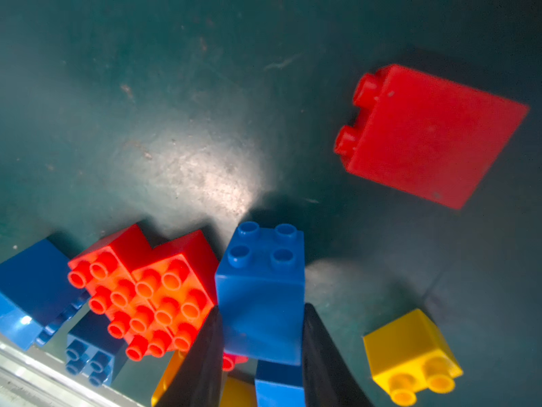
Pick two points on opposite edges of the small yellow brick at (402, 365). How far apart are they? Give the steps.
Actual span ≈ 3.4 cm
Edges: (374, 381), (446, 343)
Span in pixels = √((446 − 374)² + (381 − 343)²) = 81 px
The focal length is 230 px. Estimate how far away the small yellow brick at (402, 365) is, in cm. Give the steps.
Distance from the camera = focal length × actual span / span in pixels = 230 × 3.4 / 81 = 9.7 cm
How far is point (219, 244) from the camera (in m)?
0.118
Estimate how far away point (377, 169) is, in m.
0.076
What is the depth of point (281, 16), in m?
0.080
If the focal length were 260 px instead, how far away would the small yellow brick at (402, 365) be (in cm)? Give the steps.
Distance from the camera = focal length × actual span / span in pixels = 260 × 3.4 / 81 = 10.9 cm
